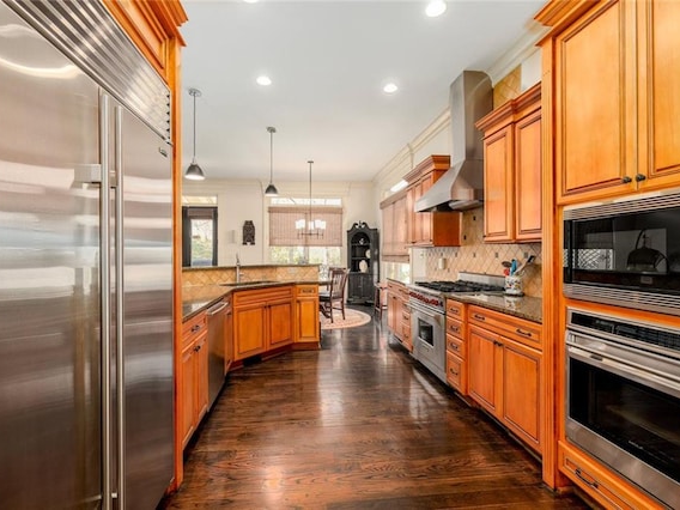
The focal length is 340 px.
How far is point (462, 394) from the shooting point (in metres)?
2.86

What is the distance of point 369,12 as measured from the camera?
258cm

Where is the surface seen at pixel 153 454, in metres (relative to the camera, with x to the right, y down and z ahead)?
(-0.85, 0.91, 1.52)

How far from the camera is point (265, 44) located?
2974mm

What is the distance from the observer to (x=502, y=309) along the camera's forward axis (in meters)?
2.35

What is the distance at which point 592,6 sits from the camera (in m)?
1.65

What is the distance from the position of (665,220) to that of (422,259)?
164 inches

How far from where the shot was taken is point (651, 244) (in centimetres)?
140

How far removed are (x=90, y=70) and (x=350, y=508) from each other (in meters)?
2.19

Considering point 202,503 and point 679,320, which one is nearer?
point 679,320

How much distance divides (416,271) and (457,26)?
3.67m

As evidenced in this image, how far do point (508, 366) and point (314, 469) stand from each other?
56.6 inches

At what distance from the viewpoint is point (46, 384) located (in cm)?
85

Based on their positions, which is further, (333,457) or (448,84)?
(448,84)

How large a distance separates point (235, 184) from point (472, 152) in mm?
6205

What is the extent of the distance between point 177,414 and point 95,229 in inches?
49.5

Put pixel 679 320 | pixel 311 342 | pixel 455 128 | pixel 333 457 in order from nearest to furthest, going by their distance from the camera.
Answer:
pixel 679 320 < pixel 333 457 < pixel 455 128 < pixel 311 342

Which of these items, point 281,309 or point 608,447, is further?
point 281,309

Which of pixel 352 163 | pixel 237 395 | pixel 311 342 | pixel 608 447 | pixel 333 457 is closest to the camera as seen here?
pixel 608 447

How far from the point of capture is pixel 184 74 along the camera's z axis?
3465mm

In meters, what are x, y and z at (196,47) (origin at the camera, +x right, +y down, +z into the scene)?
(-1.28, -1.86, 2.98)

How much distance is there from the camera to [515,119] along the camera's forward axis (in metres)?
2.73

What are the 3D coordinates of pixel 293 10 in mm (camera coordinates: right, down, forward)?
(-352, -1859, 2543)
